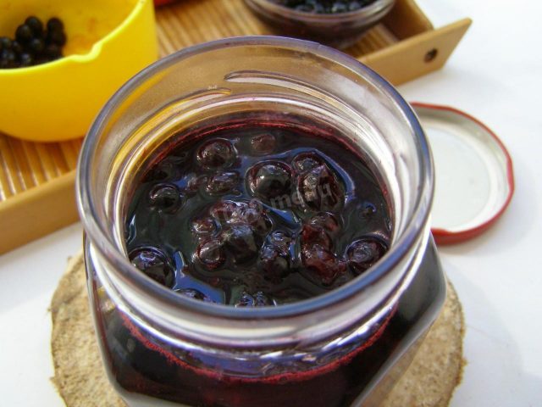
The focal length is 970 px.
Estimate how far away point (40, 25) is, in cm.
33.1
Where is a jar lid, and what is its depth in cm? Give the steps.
Pixel: (464, 174)
Edge pixels: (452, 108), (476, 235)
Size in pixels = √((476 − 452)² + (235 − 108)²) = 129 px
Actual size ≈ 4.2 cm
Depth = focal length × actual size ÷ size in pixels = 970 × 4.2 ÷ 129 = 31.6 cm
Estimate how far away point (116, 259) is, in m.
0.187
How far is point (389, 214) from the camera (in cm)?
21.7
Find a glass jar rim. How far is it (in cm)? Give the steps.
Pixel: (226, 310)
Edge pixels: (79, 201), (432, 178)
Size in pixels = √((432 − 79)² + (201 − 178)²) = 354 px
Actual size ≈ 6.9 cm
Depth = focal length × actual size ÷ size in pixels = 970 × 6.9 ÷ 354 = 18.9 cm
